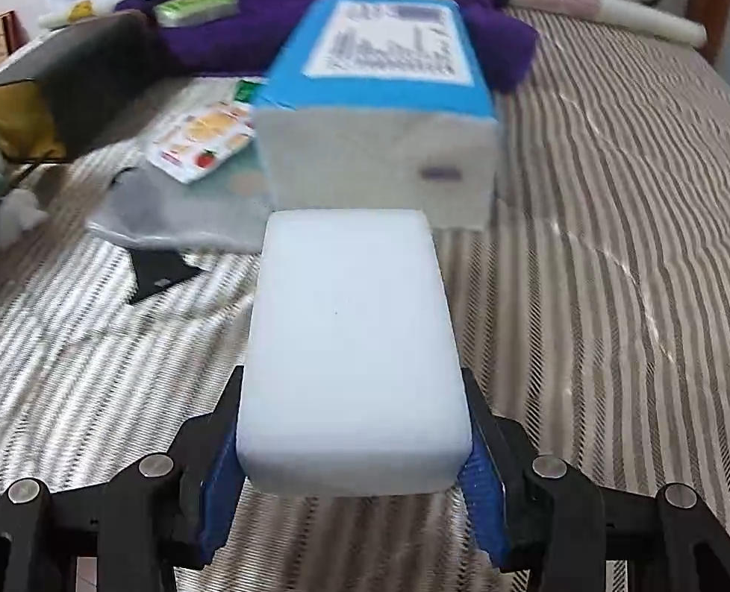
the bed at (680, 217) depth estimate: 19.5 cm
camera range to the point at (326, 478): 9.3 cm
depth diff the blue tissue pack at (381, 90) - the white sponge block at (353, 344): 4.3 cm
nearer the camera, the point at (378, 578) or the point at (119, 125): The point at (378, 578)
